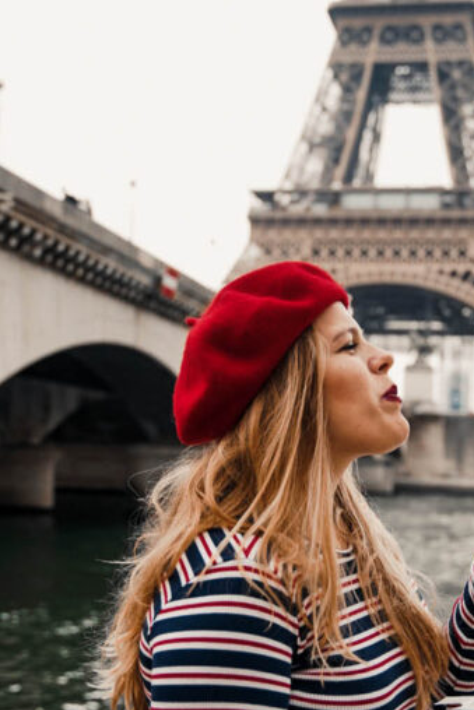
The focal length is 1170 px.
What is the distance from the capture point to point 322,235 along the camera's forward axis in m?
58.6

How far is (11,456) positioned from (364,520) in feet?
110

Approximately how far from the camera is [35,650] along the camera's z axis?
1323 cm

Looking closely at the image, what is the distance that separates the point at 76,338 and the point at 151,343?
5529 millimetres

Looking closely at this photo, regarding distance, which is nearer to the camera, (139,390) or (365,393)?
(365,393)

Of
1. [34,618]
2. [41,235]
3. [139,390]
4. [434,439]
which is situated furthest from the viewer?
[434,439]

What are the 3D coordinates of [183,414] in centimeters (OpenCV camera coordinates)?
(-9, 10, 193)

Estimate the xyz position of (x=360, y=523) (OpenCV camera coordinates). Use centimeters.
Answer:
(22, 30, 205)

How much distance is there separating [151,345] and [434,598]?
27275mm

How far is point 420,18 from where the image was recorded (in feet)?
209

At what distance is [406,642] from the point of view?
6.22 feet

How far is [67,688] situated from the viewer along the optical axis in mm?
11426

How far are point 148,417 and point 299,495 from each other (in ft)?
125

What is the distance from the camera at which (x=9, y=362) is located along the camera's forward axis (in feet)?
69.1

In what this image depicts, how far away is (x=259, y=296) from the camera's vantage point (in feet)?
6.27

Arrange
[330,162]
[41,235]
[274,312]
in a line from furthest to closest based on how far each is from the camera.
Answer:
1. [330,162]
2. [41,235]
3. [274,312]

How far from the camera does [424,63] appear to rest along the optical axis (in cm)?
6456

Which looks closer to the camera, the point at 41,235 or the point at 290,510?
the point at 290,510

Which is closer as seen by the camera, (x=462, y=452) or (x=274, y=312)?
(x=274, y=312)

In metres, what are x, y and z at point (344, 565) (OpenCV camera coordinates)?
(0.18, 0.34, 1.89)

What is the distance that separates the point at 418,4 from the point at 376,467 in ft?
102

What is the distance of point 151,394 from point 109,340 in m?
10.8

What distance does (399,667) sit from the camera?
1857 millimetres
